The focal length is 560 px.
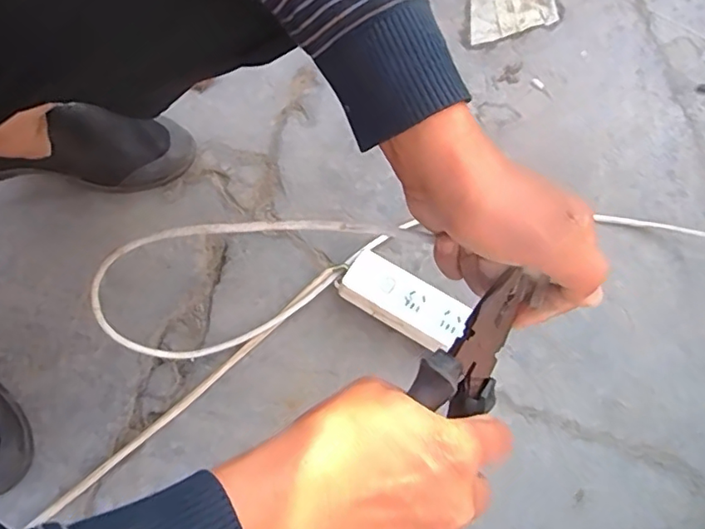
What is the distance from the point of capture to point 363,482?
26.8cm

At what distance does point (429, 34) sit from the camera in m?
0.299

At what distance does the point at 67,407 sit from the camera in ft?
1.914

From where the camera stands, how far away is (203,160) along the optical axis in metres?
0.669

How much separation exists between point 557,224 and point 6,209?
2.010 ft

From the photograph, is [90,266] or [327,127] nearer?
[90,266]

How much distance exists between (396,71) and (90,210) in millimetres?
490

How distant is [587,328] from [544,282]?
1.099 feet

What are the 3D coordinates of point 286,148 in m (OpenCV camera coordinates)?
(-0.080, -0.140, 0.676)

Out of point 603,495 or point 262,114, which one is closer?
point 603,495

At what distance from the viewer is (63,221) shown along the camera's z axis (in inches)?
25.47

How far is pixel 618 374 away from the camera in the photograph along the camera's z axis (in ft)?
2.002

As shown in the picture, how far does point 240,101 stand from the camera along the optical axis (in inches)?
27.22

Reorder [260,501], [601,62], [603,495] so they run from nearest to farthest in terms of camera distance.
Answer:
1. [260,501]
2. [603,495]
3. [601,62]

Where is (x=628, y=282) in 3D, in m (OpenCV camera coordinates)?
(0.313, 0.020, 0.637)

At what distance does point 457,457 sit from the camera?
0.910 feet

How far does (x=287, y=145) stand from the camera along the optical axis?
0.677m

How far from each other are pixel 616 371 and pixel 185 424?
464 millimetres

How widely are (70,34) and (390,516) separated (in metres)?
0.387

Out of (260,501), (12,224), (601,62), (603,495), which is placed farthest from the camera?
(601,62)

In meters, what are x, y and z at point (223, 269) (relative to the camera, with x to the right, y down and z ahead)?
(-0.146, 0.006, 0.634)

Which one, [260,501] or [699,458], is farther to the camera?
[699,458]

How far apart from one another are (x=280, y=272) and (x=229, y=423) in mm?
172
